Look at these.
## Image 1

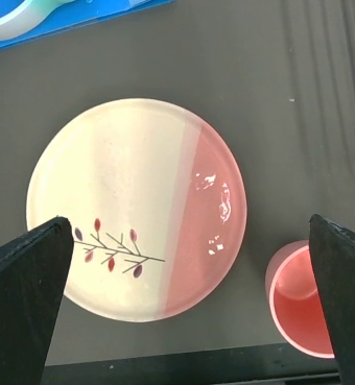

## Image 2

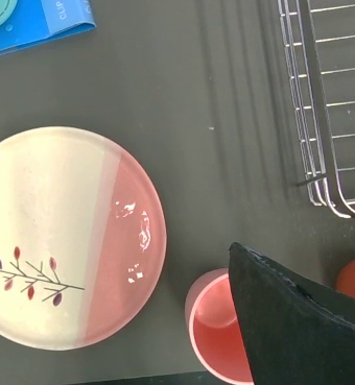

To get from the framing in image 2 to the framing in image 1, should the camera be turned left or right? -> left
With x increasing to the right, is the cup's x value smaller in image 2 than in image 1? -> yes
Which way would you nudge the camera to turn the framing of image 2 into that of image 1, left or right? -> left
